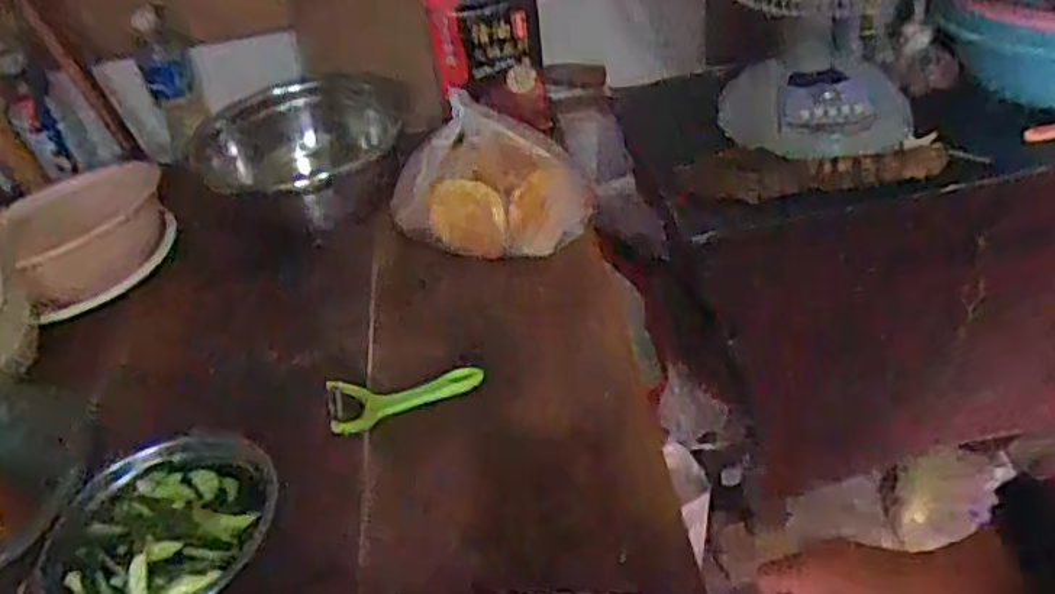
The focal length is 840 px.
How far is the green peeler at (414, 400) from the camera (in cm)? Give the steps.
Endpoints: (327, 391), (484, 375)
Physical span ≈ 14.9 cm
Span in pixels = sqrt((484 - 327)^2 + (391 - 375)^2) = 158 px
Depth = focal length * physical span / span in pixels = 840 * 14.9 / 158 = 79.2 cm
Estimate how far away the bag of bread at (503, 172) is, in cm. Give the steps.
Endpoints: (415, 150), (575, 237)
Physical span ≈ 20.8 cm
Span in pixels = sqrt((575 - 415)^2 + (237 - 150)^2) = 182 px
Depth = focal length * physical span / span in pixels = 840 * 20.8 / 182 = 96.0 cm
